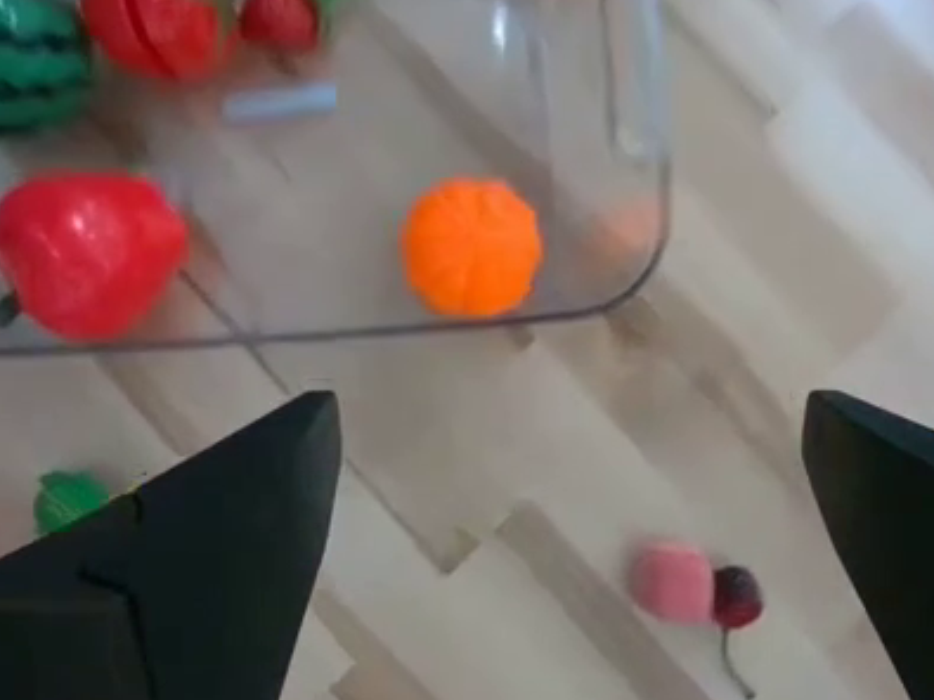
**Question:** Suppose the small round orange fruit located at [471, 247] is pushed on its left side, camera view. Does it slide toward the red tomato-like toy located at [86, 249]?
**Answer:** No

**Question:** Looking from the camera, where would a wedge on the red tomato-like toy located at [86, 249] stop it from drifting sideways into the small round orange fruit located at [471, 247], right or left?
**Answer:** Right

